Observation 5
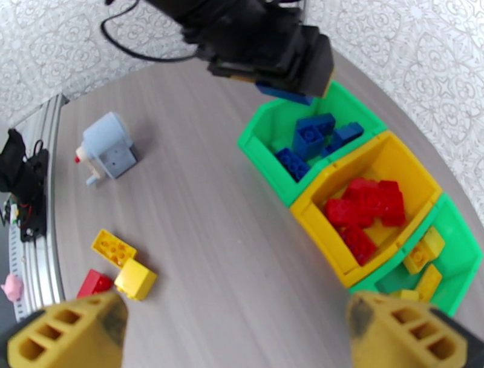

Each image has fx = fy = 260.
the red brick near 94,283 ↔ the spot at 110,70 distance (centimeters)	54
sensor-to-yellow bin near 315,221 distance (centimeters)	28
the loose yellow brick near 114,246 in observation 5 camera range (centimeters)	29
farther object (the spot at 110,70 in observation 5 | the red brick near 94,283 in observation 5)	spot at 110,70 in observation 5
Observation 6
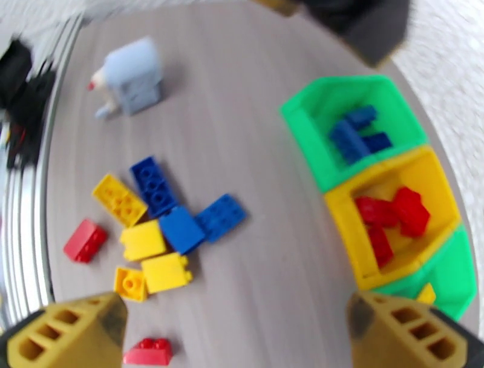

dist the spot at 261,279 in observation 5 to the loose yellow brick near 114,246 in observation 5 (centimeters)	19
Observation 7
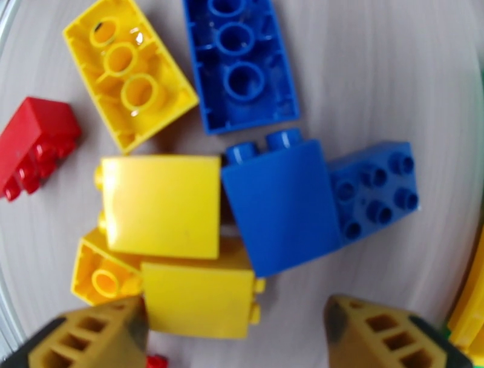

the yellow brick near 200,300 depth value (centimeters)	8
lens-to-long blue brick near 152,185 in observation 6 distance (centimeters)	26
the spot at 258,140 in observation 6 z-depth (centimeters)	32
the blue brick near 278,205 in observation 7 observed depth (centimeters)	8
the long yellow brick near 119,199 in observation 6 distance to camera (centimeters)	25
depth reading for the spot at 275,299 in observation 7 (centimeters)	12
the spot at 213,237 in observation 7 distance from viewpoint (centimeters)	8
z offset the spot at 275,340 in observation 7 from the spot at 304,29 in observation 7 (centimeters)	3
